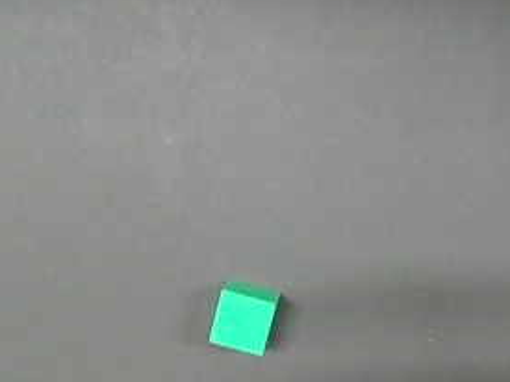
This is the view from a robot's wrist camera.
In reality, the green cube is 4cm wide.
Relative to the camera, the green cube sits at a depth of 46cm.
